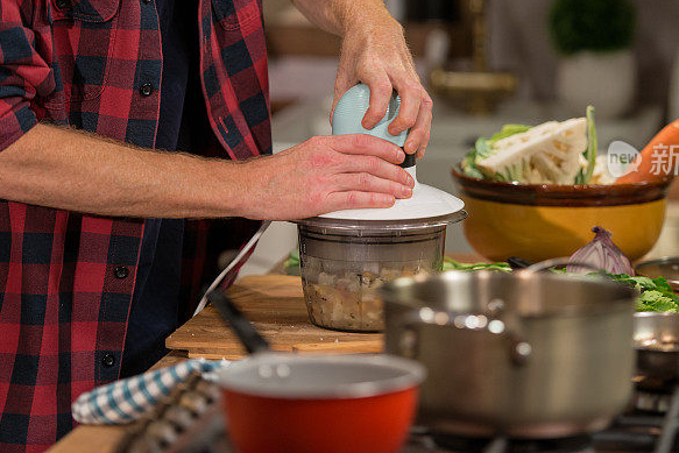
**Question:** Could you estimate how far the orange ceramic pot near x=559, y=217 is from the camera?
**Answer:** 2042 millimeters

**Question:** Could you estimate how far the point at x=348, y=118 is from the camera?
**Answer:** 1844 millimeters

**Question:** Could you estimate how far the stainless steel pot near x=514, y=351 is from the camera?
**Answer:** 1323 millimeters

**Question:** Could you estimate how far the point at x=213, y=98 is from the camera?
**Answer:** 2089 millimeters

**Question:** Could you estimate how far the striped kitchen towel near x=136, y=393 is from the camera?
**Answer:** 1482 millimeters

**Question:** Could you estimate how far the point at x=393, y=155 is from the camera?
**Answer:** 1818 millimeters

